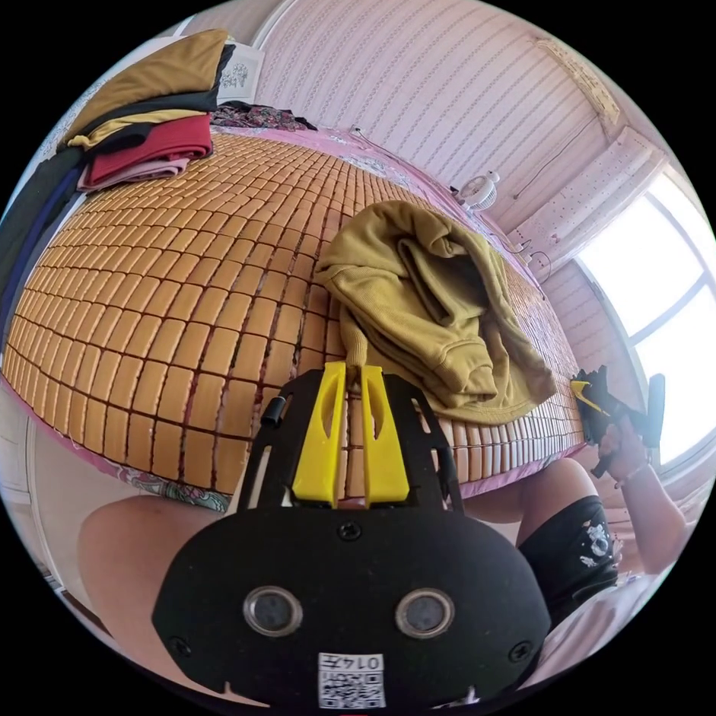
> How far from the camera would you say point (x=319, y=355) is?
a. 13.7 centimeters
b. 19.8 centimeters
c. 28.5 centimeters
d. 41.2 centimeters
b.
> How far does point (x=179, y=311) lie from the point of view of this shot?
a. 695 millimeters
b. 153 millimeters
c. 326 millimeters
b.
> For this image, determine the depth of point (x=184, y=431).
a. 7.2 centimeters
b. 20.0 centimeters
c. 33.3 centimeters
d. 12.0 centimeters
d.
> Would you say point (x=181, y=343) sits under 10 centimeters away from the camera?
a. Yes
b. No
b.
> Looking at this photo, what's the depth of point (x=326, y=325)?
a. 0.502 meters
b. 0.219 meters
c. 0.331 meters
b.
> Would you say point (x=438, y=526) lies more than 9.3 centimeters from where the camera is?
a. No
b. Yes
a.
